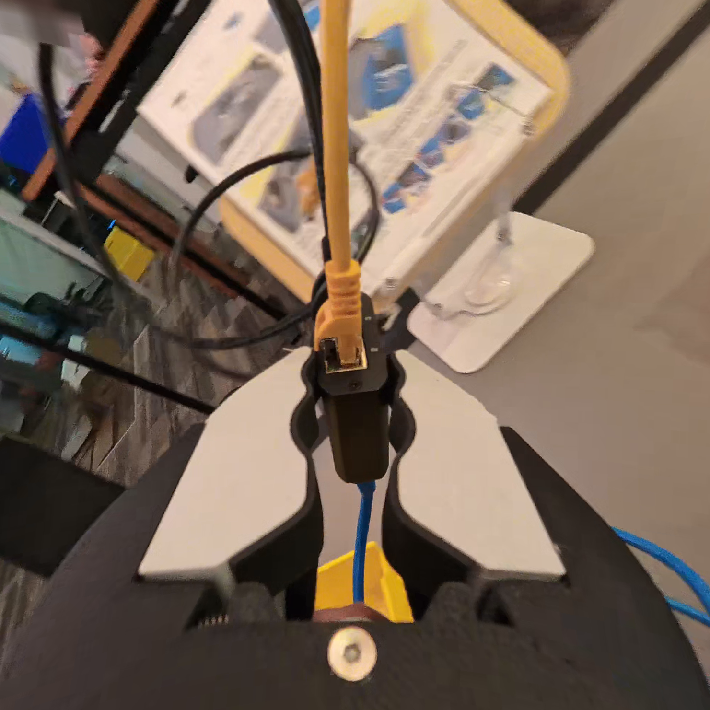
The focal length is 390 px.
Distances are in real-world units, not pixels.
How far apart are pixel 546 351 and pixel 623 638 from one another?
0.447 meters

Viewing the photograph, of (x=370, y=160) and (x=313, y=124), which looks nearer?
(x=313, y=124)

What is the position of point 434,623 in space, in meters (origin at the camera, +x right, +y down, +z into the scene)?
(0.011, 0.038, 0.052)

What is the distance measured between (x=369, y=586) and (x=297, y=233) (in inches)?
15.53

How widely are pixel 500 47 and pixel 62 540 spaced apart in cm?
142.2

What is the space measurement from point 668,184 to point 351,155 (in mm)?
361

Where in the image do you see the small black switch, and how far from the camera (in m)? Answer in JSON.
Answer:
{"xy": [355, 416], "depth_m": 0.119}

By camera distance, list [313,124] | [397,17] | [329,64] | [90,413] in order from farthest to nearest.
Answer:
[90,413] > [397,17] > [313,124] > [329,64]

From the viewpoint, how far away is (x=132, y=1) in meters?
1.300

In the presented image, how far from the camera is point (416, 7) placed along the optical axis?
41.4 centimetres

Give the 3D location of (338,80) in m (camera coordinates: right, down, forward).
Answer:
(-0.003, -0.054, 0.082)

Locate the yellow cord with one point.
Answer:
[336,134]

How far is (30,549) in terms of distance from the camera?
105.2 centimetres

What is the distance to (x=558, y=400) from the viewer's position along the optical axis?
41.8cm

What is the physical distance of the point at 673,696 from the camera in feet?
0.148

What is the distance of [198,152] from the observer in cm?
46.8

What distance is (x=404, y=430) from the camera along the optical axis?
3.79 inches

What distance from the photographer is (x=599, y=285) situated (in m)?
0.451

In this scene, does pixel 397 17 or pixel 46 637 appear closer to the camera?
pixel 46 637
